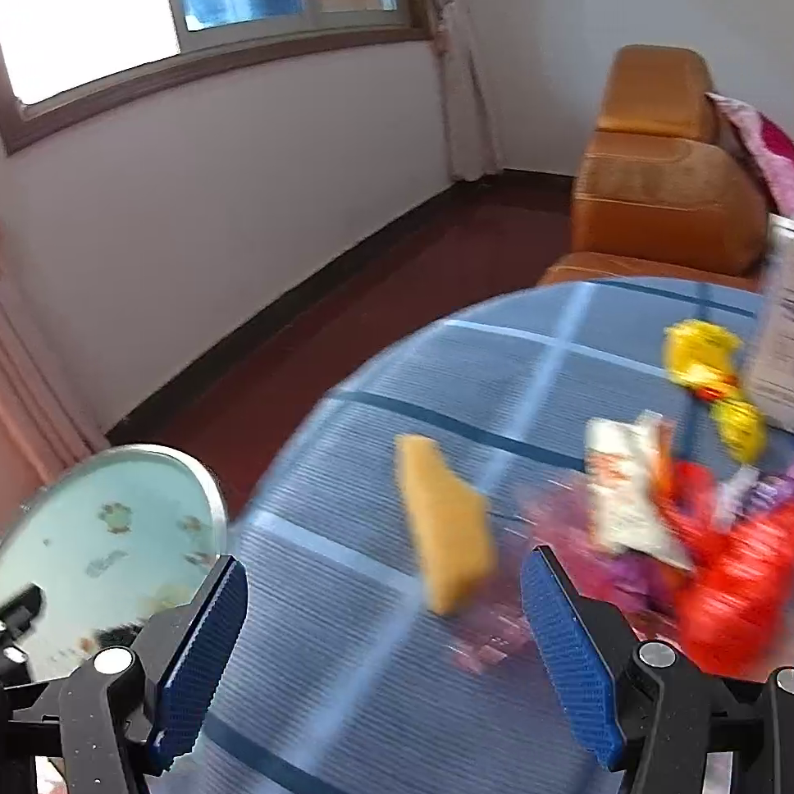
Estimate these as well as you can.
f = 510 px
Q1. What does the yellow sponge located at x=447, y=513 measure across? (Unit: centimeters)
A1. Around 4 cm, I'd say.

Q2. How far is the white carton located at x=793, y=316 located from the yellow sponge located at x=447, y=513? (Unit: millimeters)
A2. roughly 235 mm

